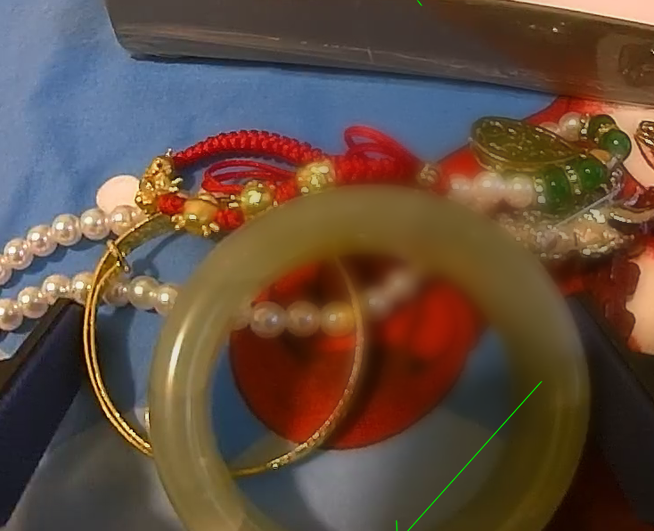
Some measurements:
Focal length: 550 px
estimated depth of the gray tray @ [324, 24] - 0.134m
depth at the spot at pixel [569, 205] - 0.115m
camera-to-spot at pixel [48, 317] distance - 0.102m
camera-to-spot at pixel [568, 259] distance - 0.113m
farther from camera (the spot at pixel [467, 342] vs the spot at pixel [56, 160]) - the spot at pixel [56, 160]
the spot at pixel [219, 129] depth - 0.141m
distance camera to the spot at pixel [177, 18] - 0.138m
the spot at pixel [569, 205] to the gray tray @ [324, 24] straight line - 0.077m
